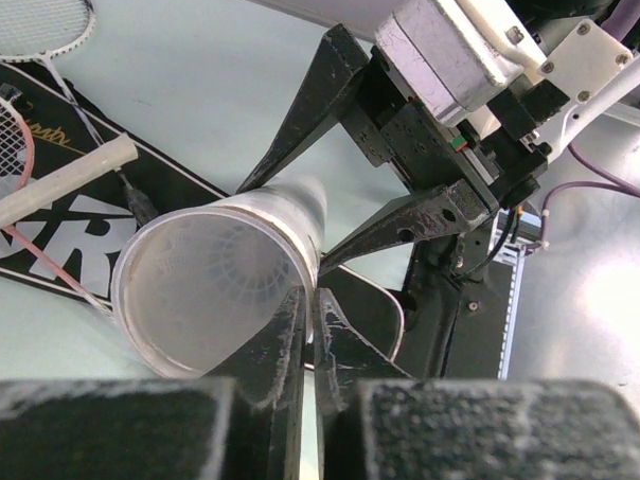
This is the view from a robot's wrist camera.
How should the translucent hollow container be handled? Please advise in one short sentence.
It should be gripped gently so that its thin wall is not squeezed out of shape.

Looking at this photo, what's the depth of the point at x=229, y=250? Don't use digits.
seven inches

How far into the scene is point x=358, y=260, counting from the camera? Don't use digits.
twenty-one inches

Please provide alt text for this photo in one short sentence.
Black robotic grippers meet at a translucent white, hollow container above a pale surface with rackets and a black case.

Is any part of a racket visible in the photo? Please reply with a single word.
Yes

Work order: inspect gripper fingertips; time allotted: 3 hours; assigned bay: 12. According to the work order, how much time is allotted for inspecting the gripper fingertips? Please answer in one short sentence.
The work order allots 3 hours for the inspection.

